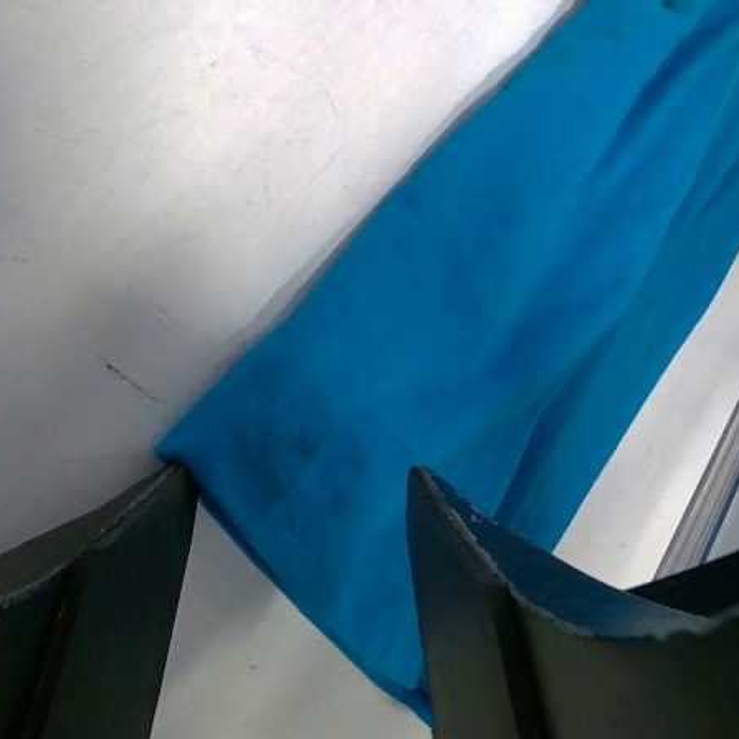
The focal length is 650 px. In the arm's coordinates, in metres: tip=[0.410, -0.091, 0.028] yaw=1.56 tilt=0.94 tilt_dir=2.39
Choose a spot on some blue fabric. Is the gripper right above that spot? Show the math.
Blue fabric: pixel (485, 339)
Spot straight below the gripper: (259, 461)
Error right in the image ≈ 0.086 m
Error up in the image ≈ 0.023 m
Image right, in the arm's axes = (cos(yaw), sin(yaw)) = (cos(1.56), sin(1.56)) = (0.011, 1.000)
Image up, in the arm's axes = (-sin(yaw), cos(yaw)) = (-1.000, 0.011)
Move = error right * image right + error up * image up = 0.086 * (0.011, 1.000) + 0.023 * (-1.000, 0.011) = (-0.022, 0.086) m
Target = tip + move = (0.410, -0.091) + (-0.022, 0.086) = (0.388, -0.005) m
Distance to move = sqrt((-0.022)^2 + 0.086^2) = 0.089 m
Lined up (within 0.02 m)? 0.089 >= 0.02, so no
